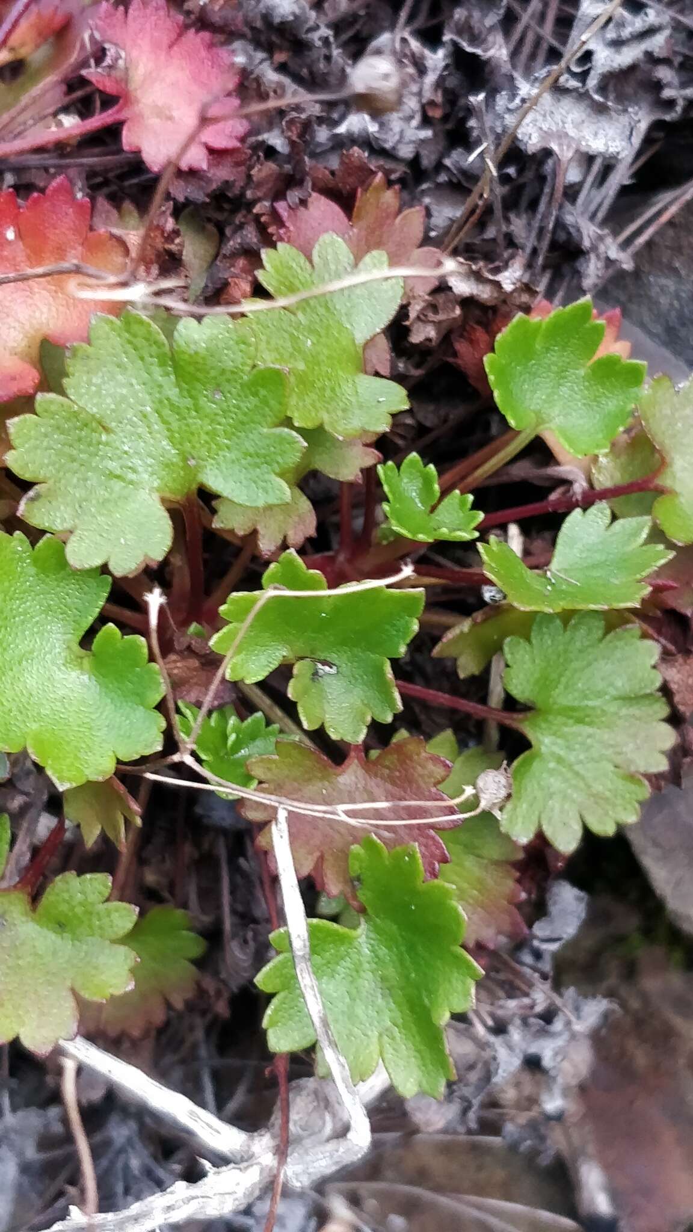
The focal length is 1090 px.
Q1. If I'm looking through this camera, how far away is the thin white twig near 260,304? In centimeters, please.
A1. 10.6 cm.

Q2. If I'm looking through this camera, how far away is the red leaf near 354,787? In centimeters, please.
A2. 10.7 cm.

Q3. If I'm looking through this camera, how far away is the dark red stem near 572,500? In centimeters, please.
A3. 11.5 cm.

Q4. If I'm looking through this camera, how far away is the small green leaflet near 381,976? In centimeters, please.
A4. 10.4 cm.

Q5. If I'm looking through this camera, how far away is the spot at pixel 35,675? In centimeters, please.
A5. 10.3 cm.

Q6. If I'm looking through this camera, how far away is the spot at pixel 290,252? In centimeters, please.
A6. 10.7 cm.

